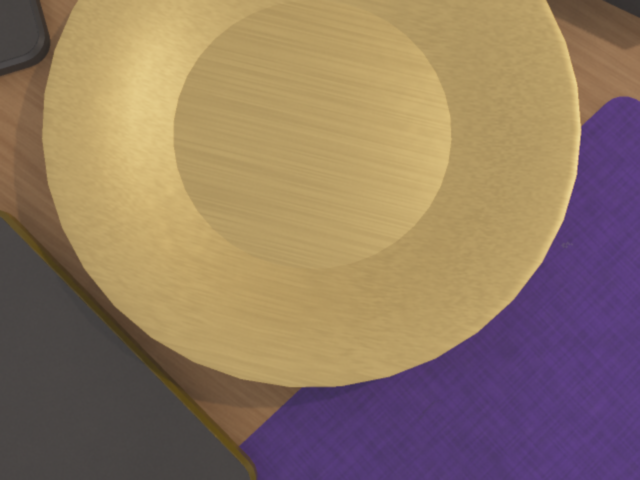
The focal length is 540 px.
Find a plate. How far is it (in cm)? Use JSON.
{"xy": [311, 173], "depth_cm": 22.3}
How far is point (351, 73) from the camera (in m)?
0.23
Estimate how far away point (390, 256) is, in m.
0.22
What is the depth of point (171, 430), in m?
0.20
